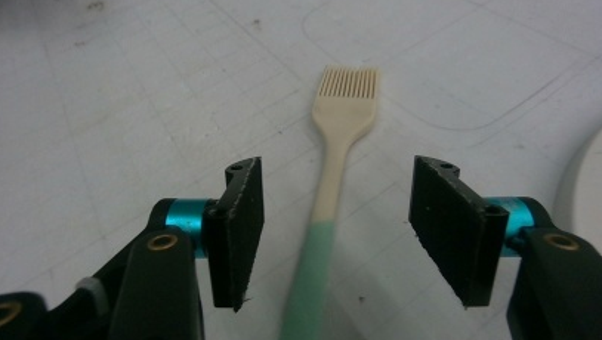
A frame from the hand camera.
In this image, the depth of the brush at <327, 215> is roughly thirteen centimetres.
The z-distance from the camera to pixel <17, 101> is twenty-one centimetres.
The estimated depth of pixel <48, 243> from the camera is fifteen centimetres.
Pixel <351, 260> appears at a camera distance of twelve centimetres.
Relative to the camera, pixel <386, 62> sits at a depth of eighteen centimetres.
The distance of the brush at <327, 215> from pixel <48, 243> is about thirteen centimetres.
Pixel <386, 62> lies at a distance from pixel <363, 327> of about fourteen centimetres.
Between pixel <543, 151> and pixel <363, 327>, the object deeper in the scene is pixel <543, 151>.
